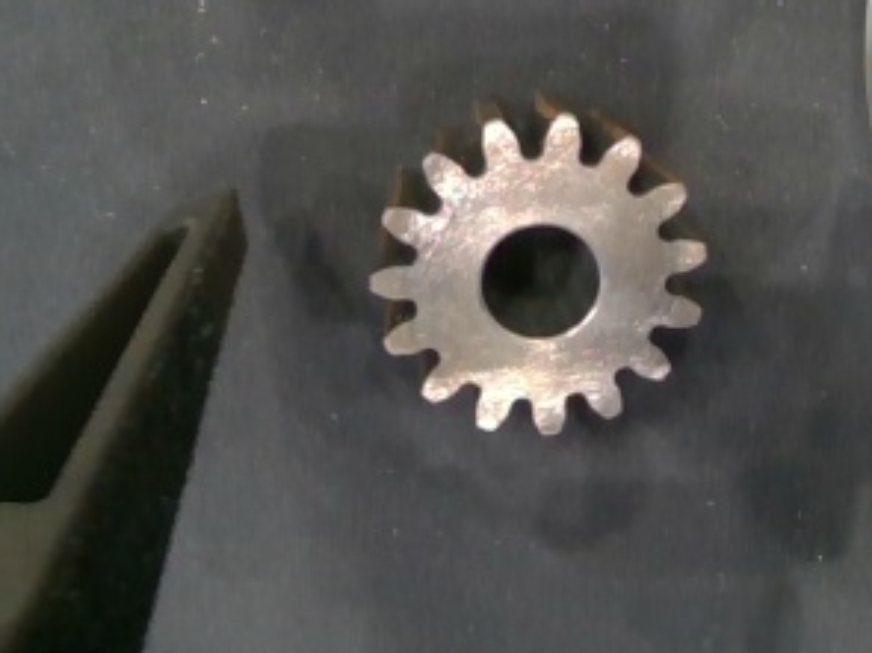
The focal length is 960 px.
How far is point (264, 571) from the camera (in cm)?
15.9
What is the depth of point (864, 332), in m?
0.154
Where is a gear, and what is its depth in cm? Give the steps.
Location: (533, 193)
Edges: (427, 157), (625, 368)
Apparent span = √((625 - 427)² + (368 - 157)²) = 289 px
Real span ≈ 3.8 cm
Depth = focal length × real span / apparent span = 960 × 3.8 / 289 = 12.6 cm
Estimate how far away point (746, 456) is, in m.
0.159
